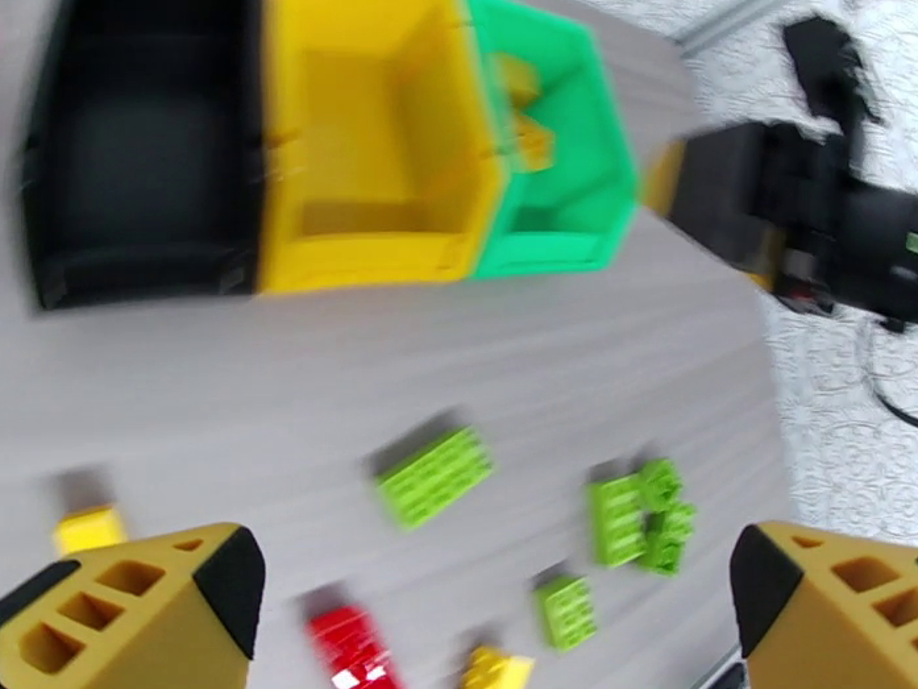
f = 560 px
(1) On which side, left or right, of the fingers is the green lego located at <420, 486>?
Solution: left
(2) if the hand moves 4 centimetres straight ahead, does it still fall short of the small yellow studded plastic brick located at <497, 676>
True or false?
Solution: true
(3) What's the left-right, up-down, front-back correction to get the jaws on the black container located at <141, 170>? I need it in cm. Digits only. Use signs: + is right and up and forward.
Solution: -18.1, +3.4, +19.6
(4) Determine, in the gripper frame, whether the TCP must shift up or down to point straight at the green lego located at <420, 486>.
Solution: down
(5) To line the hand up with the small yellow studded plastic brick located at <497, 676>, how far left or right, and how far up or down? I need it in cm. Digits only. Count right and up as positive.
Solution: +0.9, -23.2
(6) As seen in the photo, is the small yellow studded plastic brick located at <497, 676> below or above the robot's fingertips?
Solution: below
